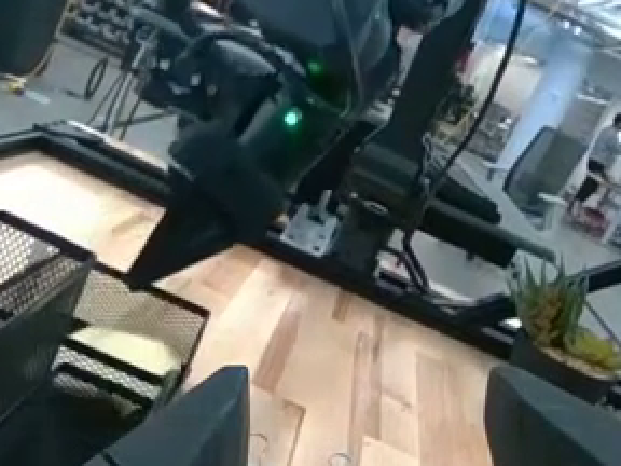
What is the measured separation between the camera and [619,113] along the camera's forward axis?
4141 millimetres

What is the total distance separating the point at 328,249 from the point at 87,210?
0.28 m

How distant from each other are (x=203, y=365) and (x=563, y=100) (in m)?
4.09

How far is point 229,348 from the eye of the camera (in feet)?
1.73

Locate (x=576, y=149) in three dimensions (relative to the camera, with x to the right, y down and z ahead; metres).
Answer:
(1.564, -0.484, 4.144)

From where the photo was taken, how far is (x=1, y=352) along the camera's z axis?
28.4 centimetres

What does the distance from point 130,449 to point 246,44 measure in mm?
314

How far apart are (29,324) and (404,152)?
0.48 m

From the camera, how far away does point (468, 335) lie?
0.78 metres

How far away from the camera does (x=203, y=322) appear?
47.2cm

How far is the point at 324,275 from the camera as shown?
2.613ft

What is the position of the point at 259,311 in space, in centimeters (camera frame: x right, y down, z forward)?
(-4.4, 6.9, 60.7)

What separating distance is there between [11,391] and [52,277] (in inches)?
2.51

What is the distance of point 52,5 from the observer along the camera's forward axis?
3.72m

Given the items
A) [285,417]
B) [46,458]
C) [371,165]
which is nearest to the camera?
[46,458]

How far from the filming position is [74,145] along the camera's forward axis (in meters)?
0.85

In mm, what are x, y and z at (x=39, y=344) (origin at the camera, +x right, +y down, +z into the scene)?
(-129, 53, 329)

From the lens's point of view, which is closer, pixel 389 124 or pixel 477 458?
pixel 477 458

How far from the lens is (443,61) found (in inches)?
26.06

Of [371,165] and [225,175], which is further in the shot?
[371,165]

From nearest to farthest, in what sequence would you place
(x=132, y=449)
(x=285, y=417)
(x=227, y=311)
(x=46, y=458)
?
1. (x=132, y=449)
2. (x=46, y=458)
3. (x=285, y=417)
4. (x=227, y=311)

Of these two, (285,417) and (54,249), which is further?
(285,417)

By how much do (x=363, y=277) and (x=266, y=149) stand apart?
1.524 ft
